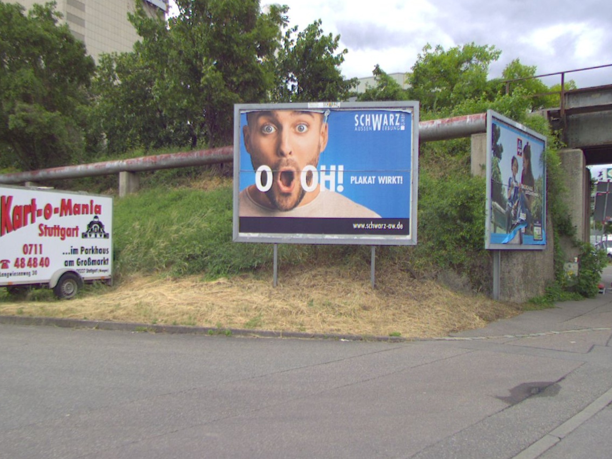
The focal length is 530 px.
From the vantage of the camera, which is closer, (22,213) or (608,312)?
(22,213)

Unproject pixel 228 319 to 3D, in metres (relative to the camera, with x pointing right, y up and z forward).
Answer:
(-1.30, -1.44, 8.76)

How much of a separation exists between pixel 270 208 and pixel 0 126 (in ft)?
63.5

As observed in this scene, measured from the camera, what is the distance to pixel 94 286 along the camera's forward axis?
1179 centimetres

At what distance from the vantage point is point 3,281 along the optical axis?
995cm

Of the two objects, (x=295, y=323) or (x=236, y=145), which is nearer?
(x=295, y=323)

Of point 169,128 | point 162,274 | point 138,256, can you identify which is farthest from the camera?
point 169,128

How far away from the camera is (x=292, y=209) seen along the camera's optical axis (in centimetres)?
1120

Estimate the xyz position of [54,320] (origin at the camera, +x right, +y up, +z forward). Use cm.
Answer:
(-415, -144, 845)

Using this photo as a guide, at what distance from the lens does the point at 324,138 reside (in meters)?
11.1

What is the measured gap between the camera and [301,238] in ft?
36.7

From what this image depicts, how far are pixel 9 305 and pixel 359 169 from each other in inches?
287

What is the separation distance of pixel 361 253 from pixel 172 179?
11.2 metres

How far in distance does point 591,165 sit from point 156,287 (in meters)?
16.5

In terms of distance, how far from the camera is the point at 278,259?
11363mm

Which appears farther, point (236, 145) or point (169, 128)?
point (169, 128)

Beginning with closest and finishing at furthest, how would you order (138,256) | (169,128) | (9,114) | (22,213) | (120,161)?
1. (22,213)
2. (138,256)
3. (120,161)
4. (9,114)
5. (169,128)

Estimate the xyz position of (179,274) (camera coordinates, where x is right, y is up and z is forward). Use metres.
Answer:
(-2.93, -1.01, 12.11)

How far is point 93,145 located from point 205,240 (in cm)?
3378

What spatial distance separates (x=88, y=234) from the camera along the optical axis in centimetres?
1170

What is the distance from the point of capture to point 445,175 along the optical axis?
14106mm

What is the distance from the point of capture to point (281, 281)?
11371mm

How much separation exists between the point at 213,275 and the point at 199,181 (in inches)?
346
